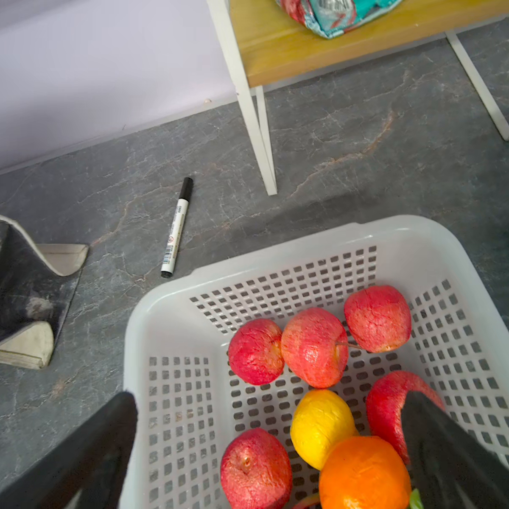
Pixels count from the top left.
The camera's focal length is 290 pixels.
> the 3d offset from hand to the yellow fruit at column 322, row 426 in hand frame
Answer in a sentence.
Seen from the gripper's frame, the fingertips reach the yellow fruit at column 322, row 426 by moving 42 millimeters to the right, 126 millimeters down and 74 millimeters forward.
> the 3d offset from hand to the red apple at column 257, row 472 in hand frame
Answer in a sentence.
Seen from the gripper's frame, the fingertips reach the red apple at column 257, row 472 by moving 7 millimeters to the left, 154 millimeters down and 59 millimeters forward.
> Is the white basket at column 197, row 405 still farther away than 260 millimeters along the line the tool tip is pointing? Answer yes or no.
no
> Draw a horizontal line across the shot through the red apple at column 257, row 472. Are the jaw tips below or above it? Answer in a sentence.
The jaw tips appear above the red apple at column 257, row 472 in the shot.
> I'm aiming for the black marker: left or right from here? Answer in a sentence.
Relative to the gripper, the black marker is on the left.
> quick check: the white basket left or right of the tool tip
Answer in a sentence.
To center on the white basket, the arm must translate left.
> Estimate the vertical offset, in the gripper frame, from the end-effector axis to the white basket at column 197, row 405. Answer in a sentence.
In the gripper frame, the vertical correction needed to align with the white basket at column 197, row 405 is 154 millimeters down.
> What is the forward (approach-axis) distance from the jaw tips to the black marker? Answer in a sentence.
Projected onto the approach axis, the distance from the fingertips to the black marker comes to 256 millimeters.
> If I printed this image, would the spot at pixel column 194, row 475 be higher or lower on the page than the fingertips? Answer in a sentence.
The spot at pixel column 194, row 475 is lower in the image.
